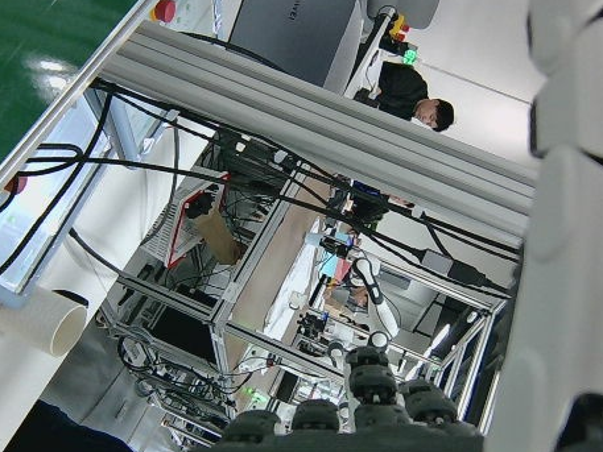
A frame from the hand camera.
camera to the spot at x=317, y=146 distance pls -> Around 0.526 m
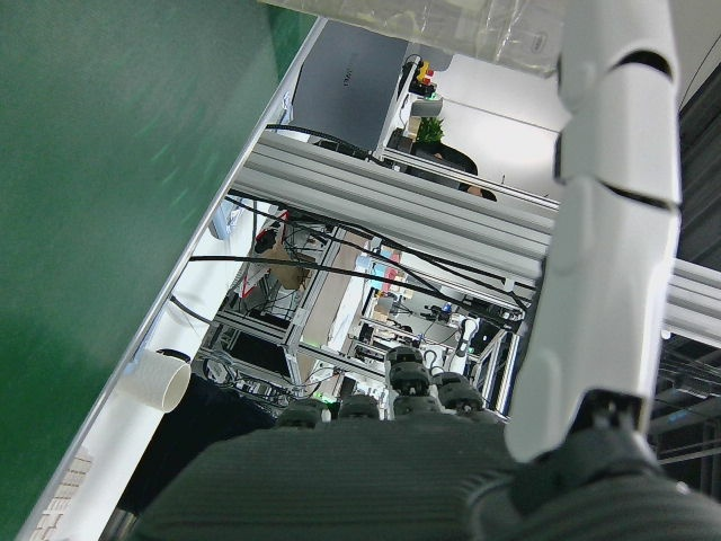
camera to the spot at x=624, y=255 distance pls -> Around 0.081 m
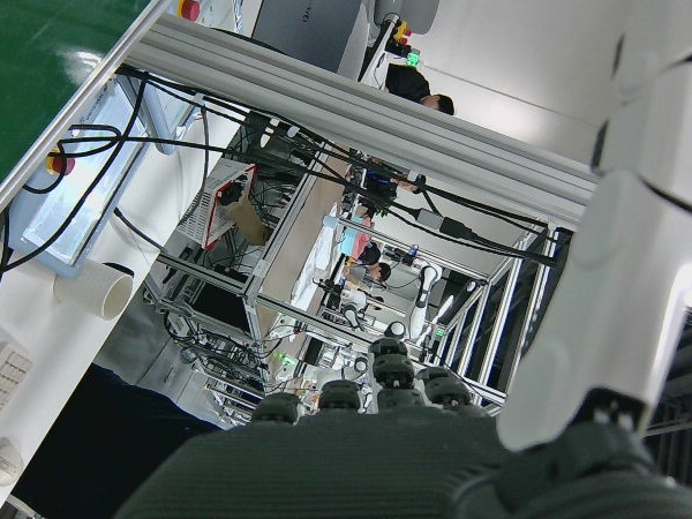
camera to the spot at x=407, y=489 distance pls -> Around 0.088 m
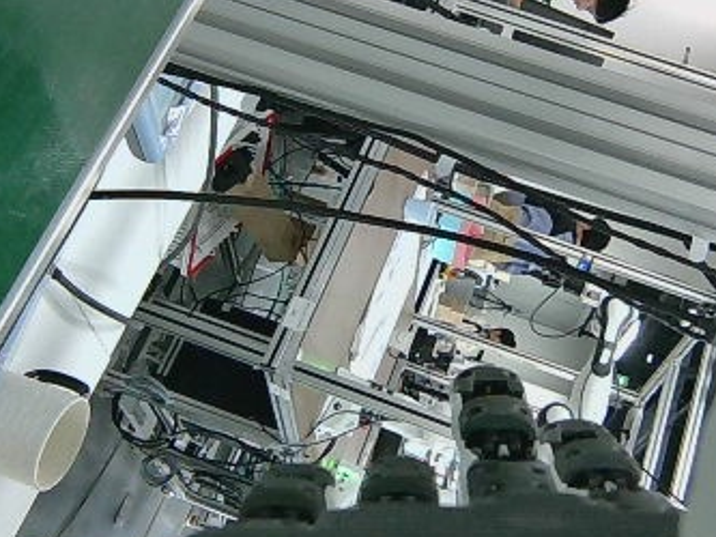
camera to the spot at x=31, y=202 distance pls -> Around 0.280 m
